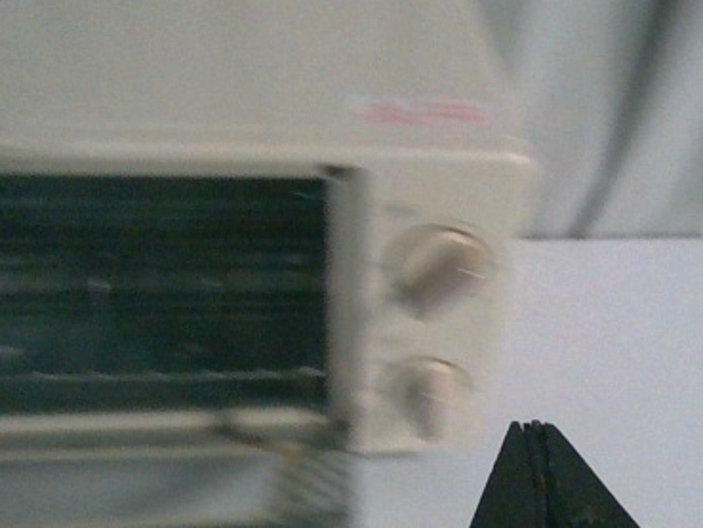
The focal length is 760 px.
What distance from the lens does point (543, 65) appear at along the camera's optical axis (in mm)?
461

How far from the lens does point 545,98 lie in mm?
479

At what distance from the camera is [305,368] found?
39.8cm

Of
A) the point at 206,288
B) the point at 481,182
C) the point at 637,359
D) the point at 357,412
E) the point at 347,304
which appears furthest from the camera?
the point at 637,359

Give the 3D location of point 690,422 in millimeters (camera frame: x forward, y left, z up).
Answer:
(441, -207, -97)

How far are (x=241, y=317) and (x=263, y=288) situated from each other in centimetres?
2.3

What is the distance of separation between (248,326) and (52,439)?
0.11m

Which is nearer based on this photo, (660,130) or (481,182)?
(481,182)

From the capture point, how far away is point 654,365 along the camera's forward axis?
476 millimetres

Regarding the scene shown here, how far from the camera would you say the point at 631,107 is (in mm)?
492

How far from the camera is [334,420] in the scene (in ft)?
1.21

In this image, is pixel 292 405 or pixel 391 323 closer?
pixel 391 323

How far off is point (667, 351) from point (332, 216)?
0.992ft

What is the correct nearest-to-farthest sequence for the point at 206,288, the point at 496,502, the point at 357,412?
the point at 496,502 → the point at 357,412 → the point at 206,288

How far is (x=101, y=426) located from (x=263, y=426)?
0.07 metres

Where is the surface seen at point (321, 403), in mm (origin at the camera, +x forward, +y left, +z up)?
(376, 14, -68)

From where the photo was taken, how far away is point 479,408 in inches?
14.20

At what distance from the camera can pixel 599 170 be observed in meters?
0.53

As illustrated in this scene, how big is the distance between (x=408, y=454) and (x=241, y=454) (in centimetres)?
9.3

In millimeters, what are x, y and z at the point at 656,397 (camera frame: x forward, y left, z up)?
(456, -191, -84)

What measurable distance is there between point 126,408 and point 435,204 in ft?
0.61

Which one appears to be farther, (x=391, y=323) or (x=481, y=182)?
(x=391, y=323)

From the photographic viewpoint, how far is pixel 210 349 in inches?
16.27
